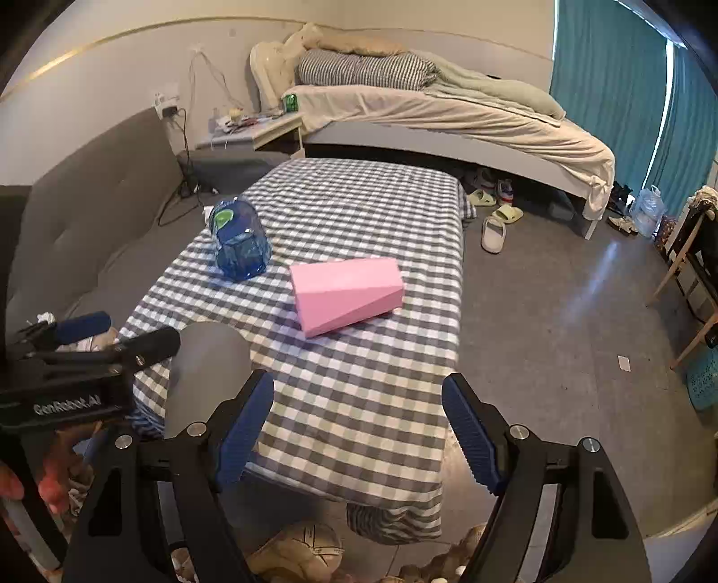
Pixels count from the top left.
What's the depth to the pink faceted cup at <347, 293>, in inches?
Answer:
~9.2 in
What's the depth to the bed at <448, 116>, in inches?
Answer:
~44.7 in
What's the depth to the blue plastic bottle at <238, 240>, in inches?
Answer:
~11.0 in
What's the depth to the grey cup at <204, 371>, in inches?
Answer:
~6.8 in
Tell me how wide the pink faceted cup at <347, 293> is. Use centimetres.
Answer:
~5.7 cm
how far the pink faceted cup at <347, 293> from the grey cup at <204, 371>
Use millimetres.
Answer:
~131 mm
